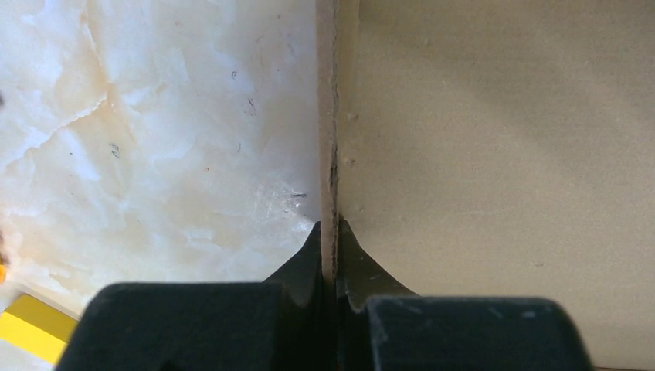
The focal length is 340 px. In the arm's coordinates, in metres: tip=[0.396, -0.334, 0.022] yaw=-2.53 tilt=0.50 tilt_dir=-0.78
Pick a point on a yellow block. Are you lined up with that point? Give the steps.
Yellow block: at (37, 328)
Where the gripper would land: (333, 224)
Error right in the image ≈ -0.161 m
Error up in the image ≈ -0.066 m
Image right, in the arm's axes = (cos(yaw), sin(yaw)) = (cos(-2.53), sin(-2.53)) = (-0.819, -0.574)
Image up, in the arm's axes = (-sin(yaw), cos(yaw)) = (0.574, -0.819)
Move = error right × image right + error up × image up = -0.161 × (-0.819, -0.574) + (-0.066) × (0.574, -0.819) = (0.094, 0.146) m
Goal = tip + move = (0.396, -0.334) + (0.094, 0.146) = (0.490, -0.188) m
Length of the move = √(0.094² + 0.146²) = 0.174 m
Lined up (within 0.02 m)? 0.174 ≥ 0.02, so no
